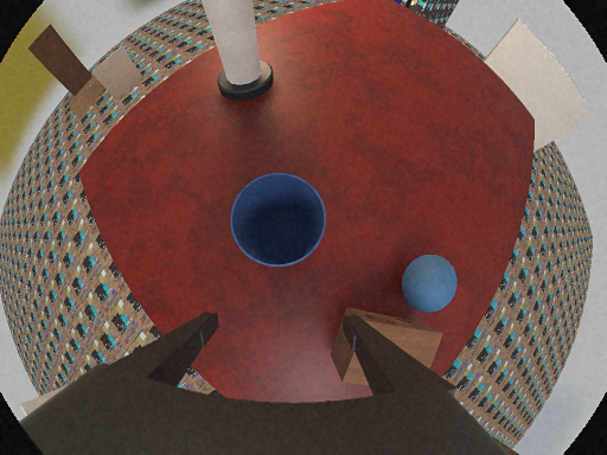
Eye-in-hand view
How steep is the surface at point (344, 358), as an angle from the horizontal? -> 89°.
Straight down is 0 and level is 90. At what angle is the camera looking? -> 10°.
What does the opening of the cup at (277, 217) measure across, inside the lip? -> 7 cm.
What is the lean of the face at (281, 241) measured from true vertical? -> 90°.
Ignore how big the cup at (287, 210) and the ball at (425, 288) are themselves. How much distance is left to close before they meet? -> 11 cm.
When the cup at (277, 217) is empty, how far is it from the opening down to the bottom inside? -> 9 cm.
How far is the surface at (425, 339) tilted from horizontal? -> 0°.
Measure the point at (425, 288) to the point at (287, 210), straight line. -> 17 cm.
